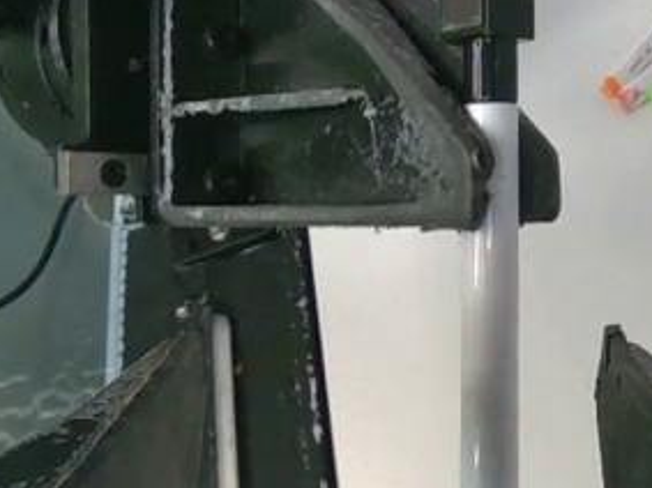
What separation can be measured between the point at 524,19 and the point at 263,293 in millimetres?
437

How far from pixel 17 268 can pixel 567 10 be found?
0.396 meters

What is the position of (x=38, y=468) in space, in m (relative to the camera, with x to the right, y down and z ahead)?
(-0.027, 0.021, 0.097)

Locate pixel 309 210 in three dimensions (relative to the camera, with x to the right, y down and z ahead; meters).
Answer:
(-0.003, -0.006, 0.188)

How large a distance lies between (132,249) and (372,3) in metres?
0.483

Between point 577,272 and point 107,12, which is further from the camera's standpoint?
point 577,272

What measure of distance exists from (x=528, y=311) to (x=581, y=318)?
1.11 inches

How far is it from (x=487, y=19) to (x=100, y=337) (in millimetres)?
496

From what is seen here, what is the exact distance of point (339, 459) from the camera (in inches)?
19.70

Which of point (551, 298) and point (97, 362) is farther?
point (97, 362)

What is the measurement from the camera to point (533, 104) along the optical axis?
0.578 meters

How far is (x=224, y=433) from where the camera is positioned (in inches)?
21.04

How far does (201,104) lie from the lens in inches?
7.87

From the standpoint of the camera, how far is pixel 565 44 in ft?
1.948

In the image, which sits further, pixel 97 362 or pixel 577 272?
pixel 97 362

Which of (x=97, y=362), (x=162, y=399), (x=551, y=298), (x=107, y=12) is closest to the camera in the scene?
(x=162, y=399)

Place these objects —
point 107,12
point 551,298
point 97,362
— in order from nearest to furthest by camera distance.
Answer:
1. point 107,12
2. point 551,298
3. point 97,362

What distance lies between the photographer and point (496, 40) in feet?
0.509

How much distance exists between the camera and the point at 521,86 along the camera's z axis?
23.21 inches

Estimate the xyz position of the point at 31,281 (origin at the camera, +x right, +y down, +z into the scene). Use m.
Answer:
(-0.189, 0.025, 0.663)

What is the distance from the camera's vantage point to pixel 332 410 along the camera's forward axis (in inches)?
20.41

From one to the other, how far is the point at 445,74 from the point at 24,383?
1.651 ft

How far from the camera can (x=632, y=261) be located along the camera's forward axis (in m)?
0.493
